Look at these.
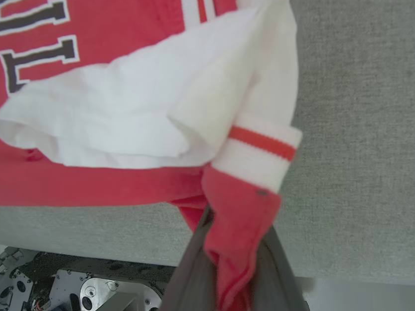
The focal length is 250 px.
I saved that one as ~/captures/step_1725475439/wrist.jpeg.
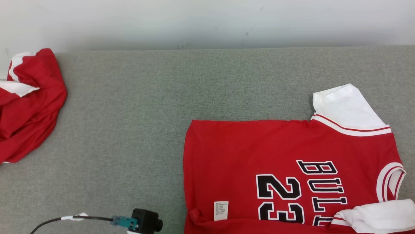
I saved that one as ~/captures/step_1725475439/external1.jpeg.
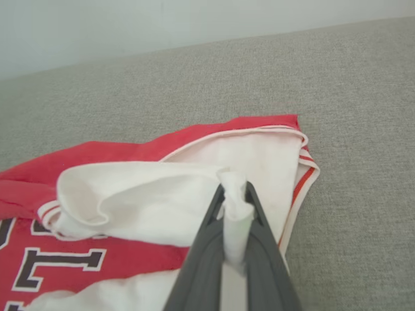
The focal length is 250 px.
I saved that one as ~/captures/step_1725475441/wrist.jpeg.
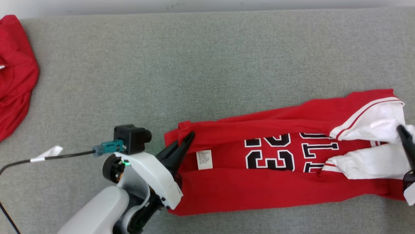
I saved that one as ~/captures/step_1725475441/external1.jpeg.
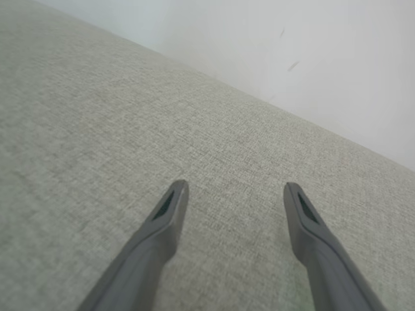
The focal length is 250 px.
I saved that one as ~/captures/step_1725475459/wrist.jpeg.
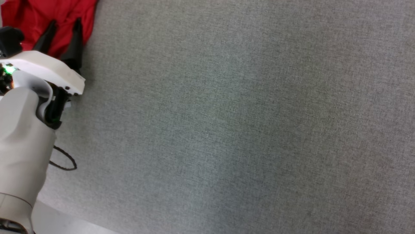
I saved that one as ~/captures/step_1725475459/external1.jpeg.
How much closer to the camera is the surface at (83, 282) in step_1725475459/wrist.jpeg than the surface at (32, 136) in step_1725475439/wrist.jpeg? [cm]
6.4 centimetres

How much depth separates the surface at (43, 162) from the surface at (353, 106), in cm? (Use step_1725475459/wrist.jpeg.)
12.1 centimetres

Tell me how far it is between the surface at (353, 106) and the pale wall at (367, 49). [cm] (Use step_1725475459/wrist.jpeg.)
5.2 centimetres

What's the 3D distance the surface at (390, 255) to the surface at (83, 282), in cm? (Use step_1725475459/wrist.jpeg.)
12.2 centimetres

